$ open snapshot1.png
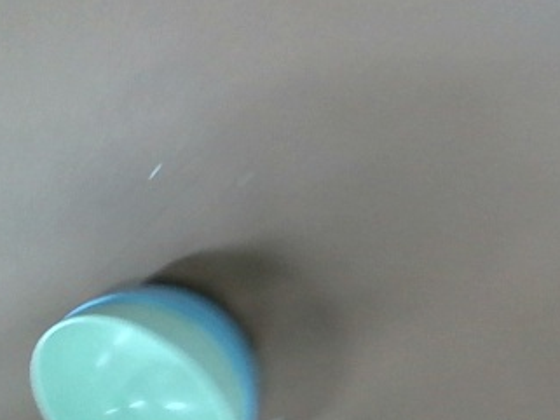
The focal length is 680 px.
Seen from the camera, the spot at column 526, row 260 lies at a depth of 380 mm.
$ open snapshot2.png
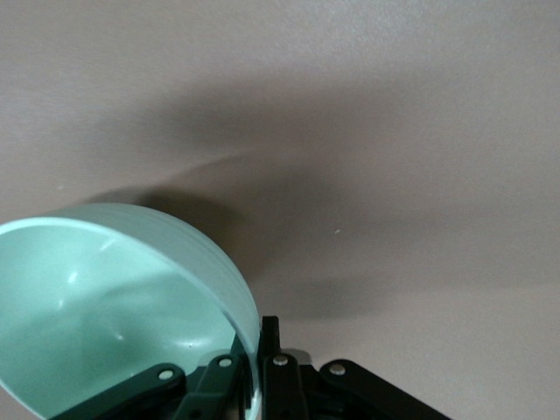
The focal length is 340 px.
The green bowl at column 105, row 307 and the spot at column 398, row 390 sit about 158 mm from each other.
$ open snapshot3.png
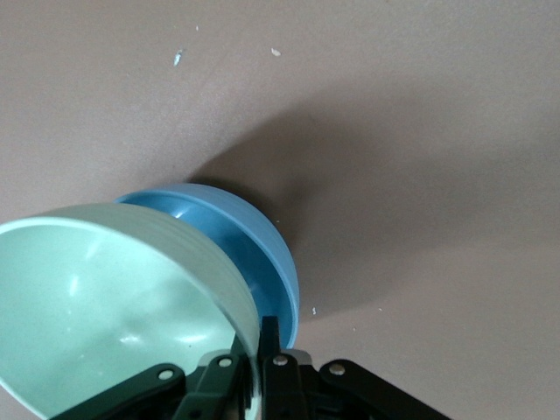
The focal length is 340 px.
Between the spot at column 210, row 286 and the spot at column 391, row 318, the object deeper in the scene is the spot at column 391, row 318.
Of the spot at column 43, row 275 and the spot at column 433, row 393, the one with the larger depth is the spot at column 433, row 393.
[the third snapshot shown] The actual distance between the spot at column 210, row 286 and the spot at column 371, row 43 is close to 132 mm.
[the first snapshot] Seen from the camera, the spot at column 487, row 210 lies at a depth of 377 mm.
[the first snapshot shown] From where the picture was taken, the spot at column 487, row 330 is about 400 mm away.
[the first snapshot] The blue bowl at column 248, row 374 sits 409 mm from the camera.
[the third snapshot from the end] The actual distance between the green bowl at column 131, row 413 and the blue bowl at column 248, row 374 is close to 95 mm.
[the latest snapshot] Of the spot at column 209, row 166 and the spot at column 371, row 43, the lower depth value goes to the spot at column 371, row 43.
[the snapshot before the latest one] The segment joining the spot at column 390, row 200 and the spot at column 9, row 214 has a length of 215 mm.
